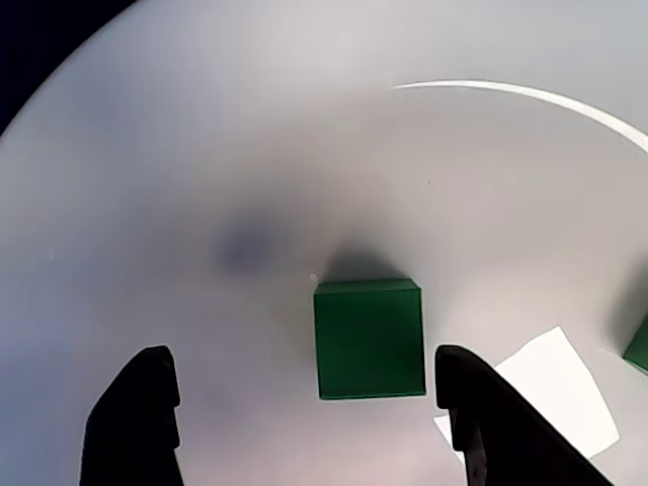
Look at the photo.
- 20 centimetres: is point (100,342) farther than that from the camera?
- No
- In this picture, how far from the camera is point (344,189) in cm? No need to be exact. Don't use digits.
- Twelve centimetres
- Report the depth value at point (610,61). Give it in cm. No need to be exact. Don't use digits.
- Twelve centimetres
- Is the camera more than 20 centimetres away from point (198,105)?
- No
